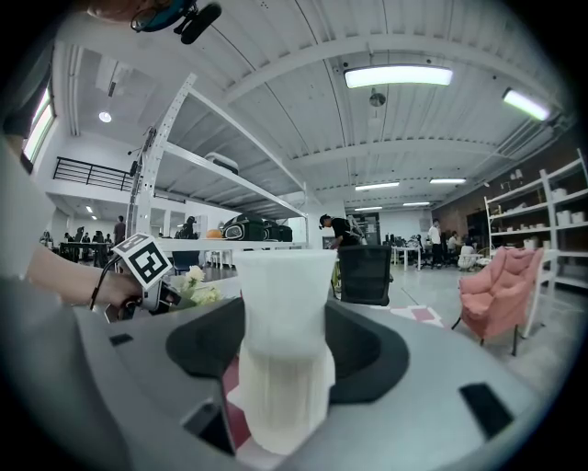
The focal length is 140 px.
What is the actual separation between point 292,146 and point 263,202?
1.837 metres

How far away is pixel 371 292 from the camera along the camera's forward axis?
1.147m

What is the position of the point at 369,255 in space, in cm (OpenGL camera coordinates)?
(76.2, -18.9, -114.5)

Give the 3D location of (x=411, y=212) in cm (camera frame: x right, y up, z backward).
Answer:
(502.0, 90.3, -442.9)

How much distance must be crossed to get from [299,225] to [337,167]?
240.2 centimetres

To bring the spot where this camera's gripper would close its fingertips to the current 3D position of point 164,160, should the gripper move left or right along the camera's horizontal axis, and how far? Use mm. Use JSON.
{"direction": "left", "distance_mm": 613}

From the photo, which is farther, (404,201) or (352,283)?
(404,201)

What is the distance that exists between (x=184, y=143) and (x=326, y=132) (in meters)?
2.192

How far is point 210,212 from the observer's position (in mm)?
4652

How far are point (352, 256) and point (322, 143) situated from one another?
227.5 centimetres

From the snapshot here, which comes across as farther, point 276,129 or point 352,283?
point 276,129

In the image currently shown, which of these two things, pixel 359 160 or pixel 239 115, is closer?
pixel 239 115

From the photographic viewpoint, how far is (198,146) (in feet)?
3.194

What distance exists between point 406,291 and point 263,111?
3922mm

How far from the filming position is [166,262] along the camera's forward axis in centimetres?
19.9

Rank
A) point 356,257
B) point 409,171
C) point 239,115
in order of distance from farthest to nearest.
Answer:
1. point 409,171
2. point 239,115
3. point 356,257

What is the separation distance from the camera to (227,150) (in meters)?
1.085

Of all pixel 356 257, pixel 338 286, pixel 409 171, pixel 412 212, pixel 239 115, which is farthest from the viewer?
pixel 412 212

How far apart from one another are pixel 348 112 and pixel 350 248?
6.606ft

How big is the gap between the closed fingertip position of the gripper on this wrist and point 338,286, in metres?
2.817

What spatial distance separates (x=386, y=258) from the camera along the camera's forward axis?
3.522 feet

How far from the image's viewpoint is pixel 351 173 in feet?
11.261

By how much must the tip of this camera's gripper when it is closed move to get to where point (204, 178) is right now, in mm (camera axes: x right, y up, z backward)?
(-518, 416, -674)

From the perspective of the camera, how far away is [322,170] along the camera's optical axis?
11.080 ft

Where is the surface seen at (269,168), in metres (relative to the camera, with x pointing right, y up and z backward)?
(-0.185, 0.736, -1.462)

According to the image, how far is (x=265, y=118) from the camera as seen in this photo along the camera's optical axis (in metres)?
1.753

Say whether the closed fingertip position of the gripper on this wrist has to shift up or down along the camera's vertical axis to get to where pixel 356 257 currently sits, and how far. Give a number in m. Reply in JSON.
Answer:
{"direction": "down", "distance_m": 0.160}
